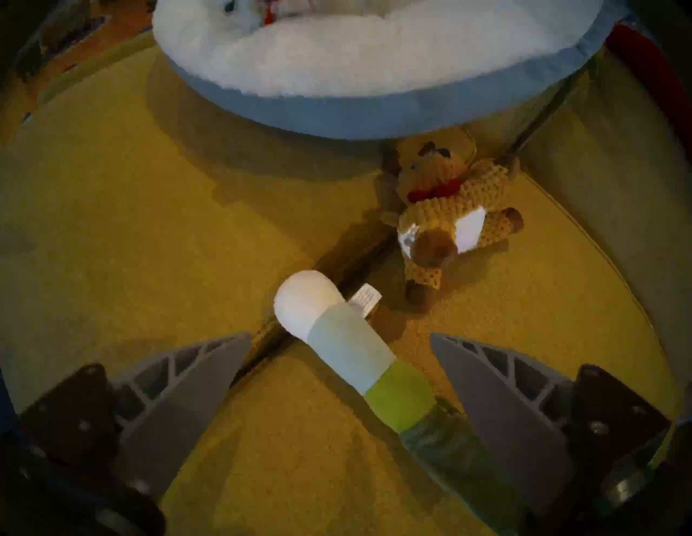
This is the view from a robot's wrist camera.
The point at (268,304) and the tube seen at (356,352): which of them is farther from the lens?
the point at (268,304)
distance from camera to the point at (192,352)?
approx. 8 cm
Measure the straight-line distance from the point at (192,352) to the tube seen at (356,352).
approx. 12 cm
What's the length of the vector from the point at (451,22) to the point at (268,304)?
approx. 25 cm
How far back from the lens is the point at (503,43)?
approx. 13 cm
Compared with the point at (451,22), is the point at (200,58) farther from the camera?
yes
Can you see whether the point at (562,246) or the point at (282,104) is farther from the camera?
the point at (562,246)
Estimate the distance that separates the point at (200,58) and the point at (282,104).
approx. 9 cm
